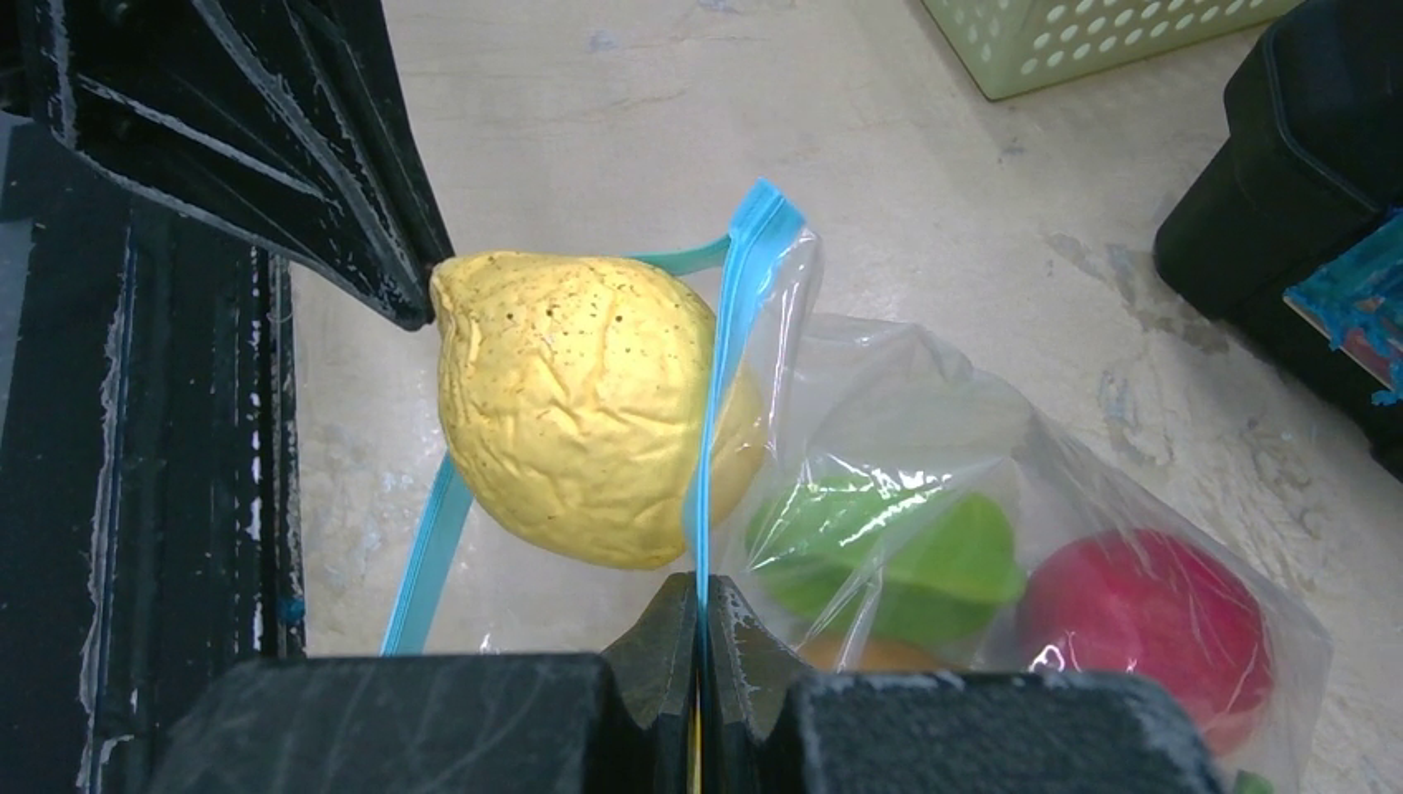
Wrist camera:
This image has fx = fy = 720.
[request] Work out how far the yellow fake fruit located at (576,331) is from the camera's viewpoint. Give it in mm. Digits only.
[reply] 145
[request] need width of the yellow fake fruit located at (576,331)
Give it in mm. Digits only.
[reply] 58
